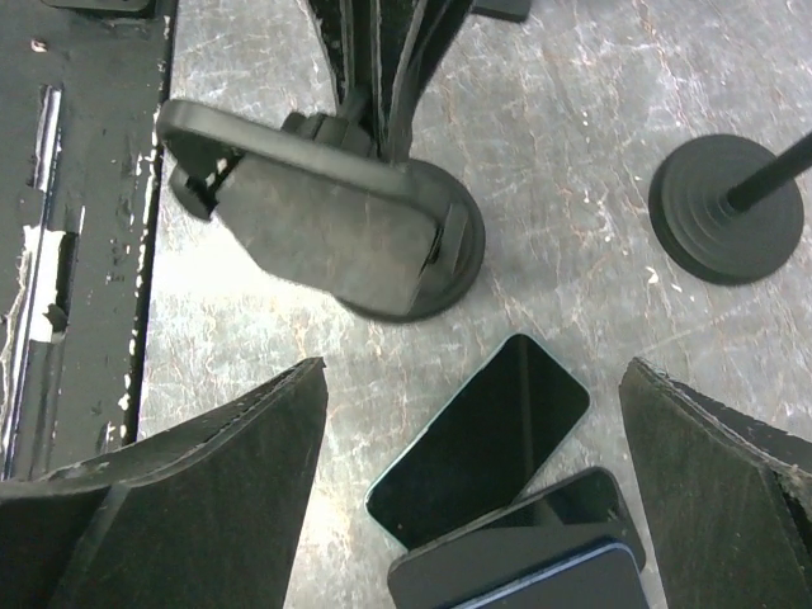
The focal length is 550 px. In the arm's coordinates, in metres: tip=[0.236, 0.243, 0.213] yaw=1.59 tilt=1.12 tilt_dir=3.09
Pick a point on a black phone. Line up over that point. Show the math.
Black phone: pixel (476, 456)
Going straight down, the gripper lands at: (431, 406)
Error right in the picture ≈ 0.027 m
Error up in the picture ≈ -0.031 m
Picture right, in the arm's axes = (cos(yaw), sin(yaw)) = (cos(1.59), sin(1.59)) = (-0.019, 1.000)
Picture up, in the arm's axes = (-sin(yaw), cos(yaw)) = (-1.000, -0.019)
Move = error right · picture right + error up · picture up = 0.027 · (-0.019, 1.000) + (-0.031) · (-1.000, -0.019) = (0.030, 0.028) m
Target = tip + move = (0.236, 0.243) + (0.030, 0.028) = (0.266, 0.271) m
Distance to move = √(0.030² + 0.028²) = 0.041 m
Already lined up (within 0.02 m)? 0.041 ≥ 0.02, so no
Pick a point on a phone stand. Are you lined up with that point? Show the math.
Phone stand: pixel (726, 202)
Going straight down, the gripper lands at: (431, 406)
Error right in the picture ≈ 0.202 m
Error up in the picture ≈ 0.139 m
Picture right, in the arm's axes = (cos(yaw), sin(yaw)) = (cos(1.59), sin(1.59)) = (-0.019, 1.000)
Picture up, in the arm's axes = (-sin(yaw), cos(yaw)) = (-1.000, -0.019)
Move = error right · picture right + error up · picture up = 0.202 · (-0.019, 1.000) + 0.139 · (-1.000, -0.019) = (-0.143, 0.199) m
Target = tip + move = (0.236, 0.243) + (-0.143, 0.199) = (0.093, 0.442) m
Distance to move = √((-0.143)² + 0.199²) = 0.245 m
Lined up (within 0.02 m)? 0.245 ≥ 0.02, so no
